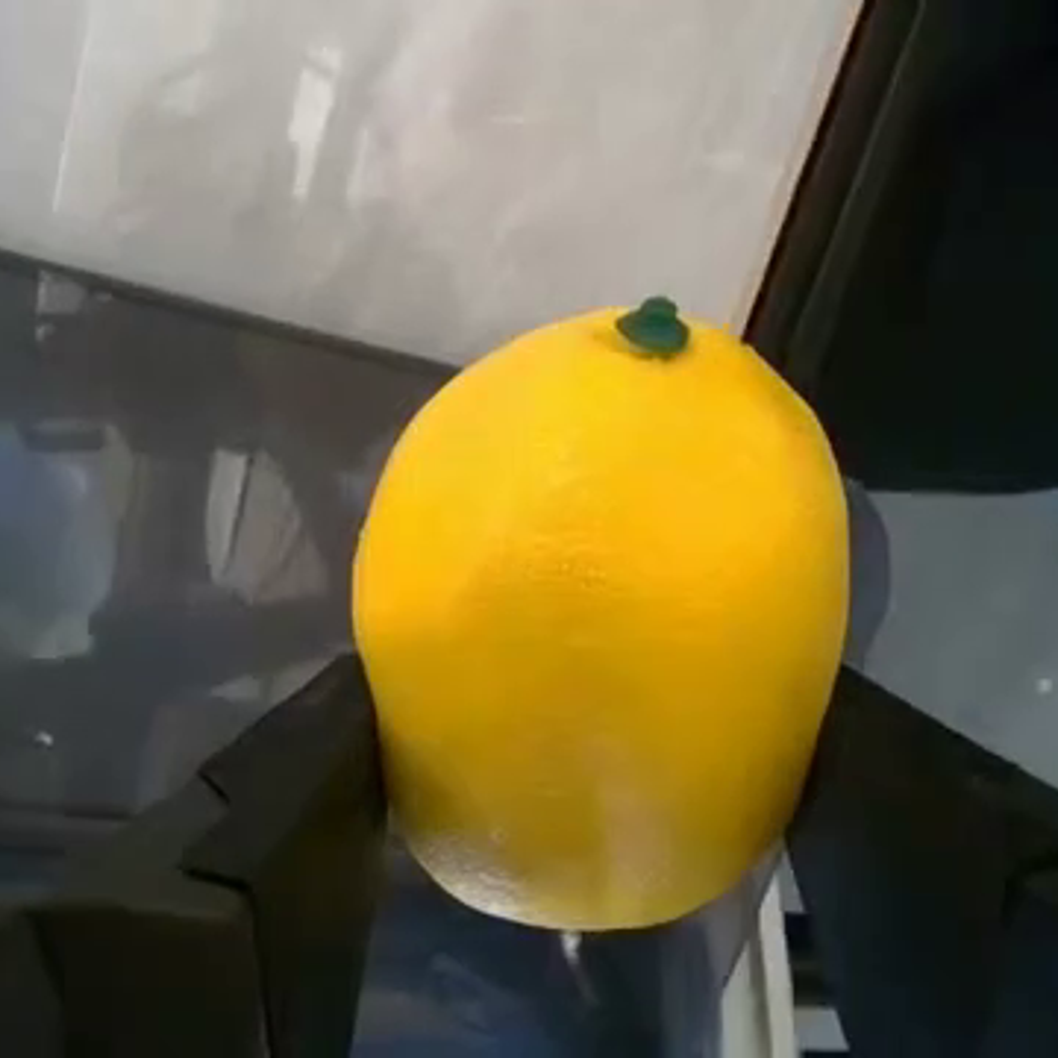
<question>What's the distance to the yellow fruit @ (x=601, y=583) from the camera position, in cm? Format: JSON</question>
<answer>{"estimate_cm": 8.1}</answer>
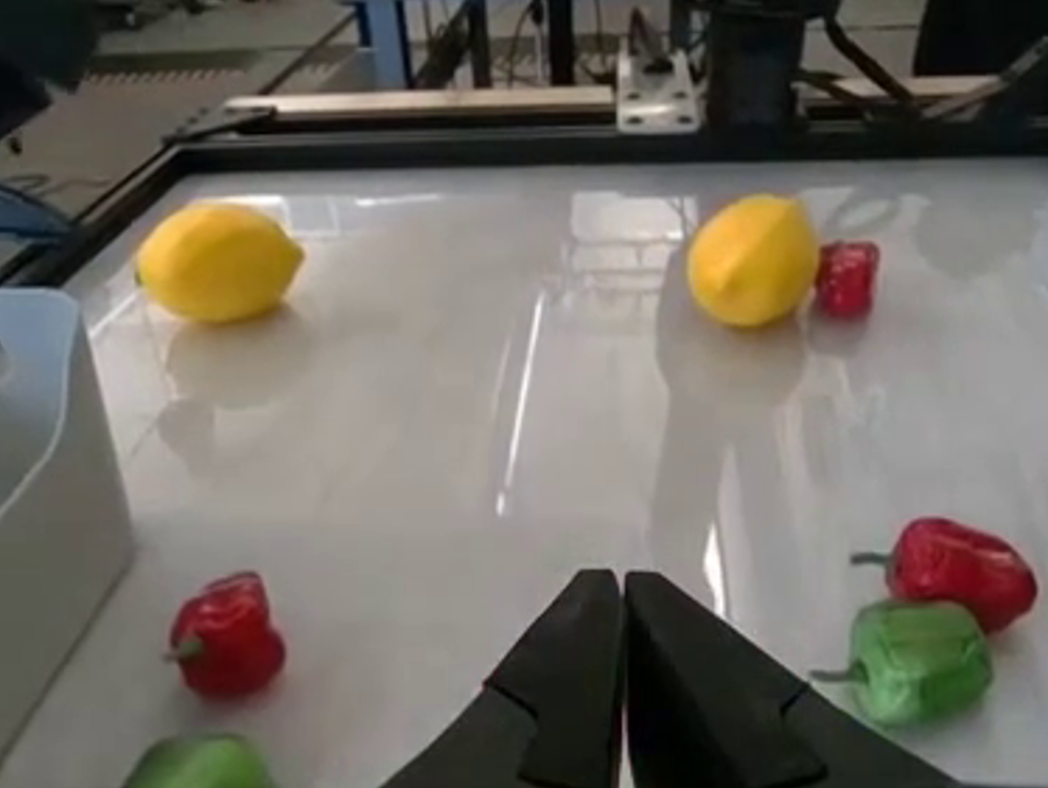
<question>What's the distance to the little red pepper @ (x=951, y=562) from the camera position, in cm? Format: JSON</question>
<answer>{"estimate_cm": 23.6}</answer>
